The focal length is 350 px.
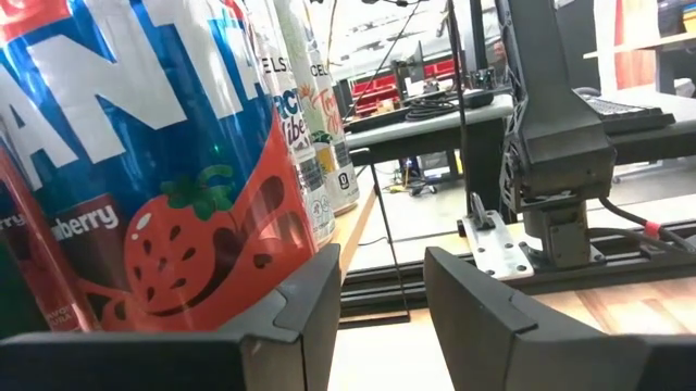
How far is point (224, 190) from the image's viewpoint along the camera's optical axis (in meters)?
0.128

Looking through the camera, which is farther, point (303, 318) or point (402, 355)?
point (402, 355)

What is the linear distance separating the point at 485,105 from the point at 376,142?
246mm

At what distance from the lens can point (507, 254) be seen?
1.251ft

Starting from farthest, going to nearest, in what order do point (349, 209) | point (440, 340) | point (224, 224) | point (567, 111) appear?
1. point (567, 111)
2. point (349, 209)
3. point (224, 224)
4. point (440, 340)

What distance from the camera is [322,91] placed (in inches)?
8.65

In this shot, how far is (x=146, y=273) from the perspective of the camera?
5.16 inches

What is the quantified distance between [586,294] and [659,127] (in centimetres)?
43.3

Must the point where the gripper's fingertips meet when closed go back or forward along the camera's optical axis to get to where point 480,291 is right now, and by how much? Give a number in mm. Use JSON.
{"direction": "back", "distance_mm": 36}

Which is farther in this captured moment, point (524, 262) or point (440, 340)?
point (524, 262)

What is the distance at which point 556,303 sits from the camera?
321 mm

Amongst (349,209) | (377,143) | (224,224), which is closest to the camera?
(224,224)

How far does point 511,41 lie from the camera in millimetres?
316

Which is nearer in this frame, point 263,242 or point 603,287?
point 263,242

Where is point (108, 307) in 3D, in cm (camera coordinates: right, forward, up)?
(-9.6, 13.8, -4.3)

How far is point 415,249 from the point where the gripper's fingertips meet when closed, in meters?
0.384

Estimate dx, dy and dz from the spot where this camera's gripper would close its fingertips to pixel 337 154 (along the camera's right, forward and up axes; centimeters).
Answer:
(-1.9, 11.9, 4.8)

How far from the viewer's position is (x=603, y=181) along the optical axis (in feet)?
0.994

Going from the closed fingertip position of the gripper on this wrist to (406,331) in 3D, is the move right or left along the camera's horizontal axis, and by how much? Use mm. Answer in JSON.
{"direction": "right", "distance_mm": 43}

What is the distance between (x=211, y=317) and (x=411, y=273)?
0.305m

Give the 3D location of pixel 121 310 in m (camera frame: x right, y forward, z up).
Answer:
(-0.090, 0.137, -0.044)

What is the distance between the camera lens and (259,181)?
133 mm

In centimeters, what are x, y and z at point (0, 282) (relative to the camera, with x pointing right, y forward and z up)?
(-13.8, 13.8, -3.3)

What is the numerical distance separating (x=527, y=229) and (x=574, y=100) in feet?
0.448

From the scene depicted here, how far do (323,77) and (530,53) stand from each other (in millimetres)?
199

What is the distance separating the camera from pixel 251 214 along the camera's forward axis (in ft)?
0.431

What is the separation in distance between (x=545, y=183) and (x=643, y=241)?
12.5 cm
